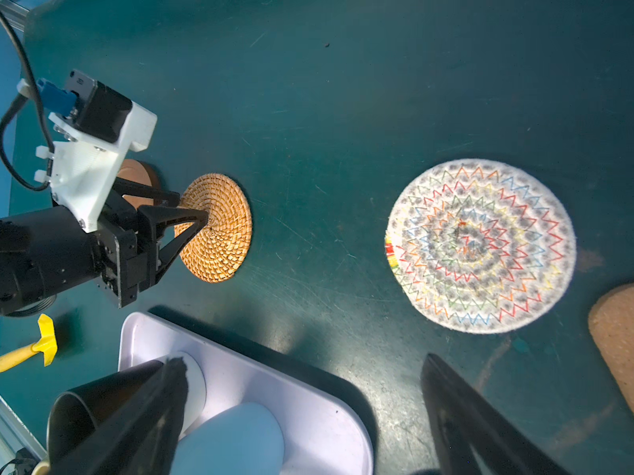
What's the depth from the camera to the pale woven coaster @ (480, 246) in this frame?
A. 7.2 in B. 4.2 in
A. 7.2 in
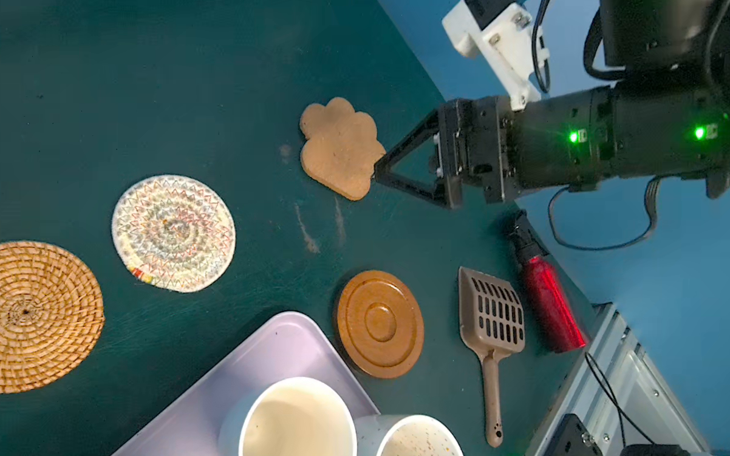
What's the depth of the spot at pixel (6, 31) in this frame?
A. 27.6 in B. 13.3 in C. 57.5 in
B. 13.3 in
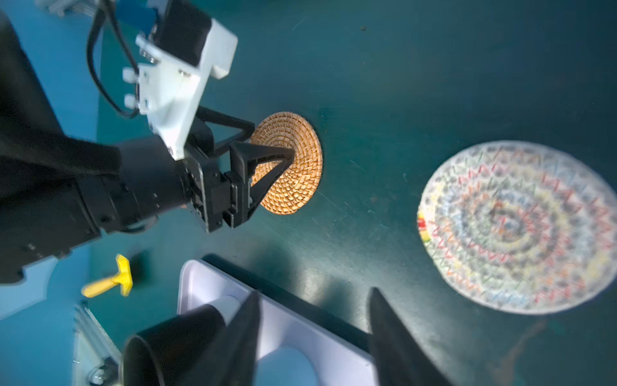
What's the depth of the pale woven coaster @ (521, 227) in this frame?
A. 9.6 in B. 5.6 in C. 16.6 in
B. 5.6 in
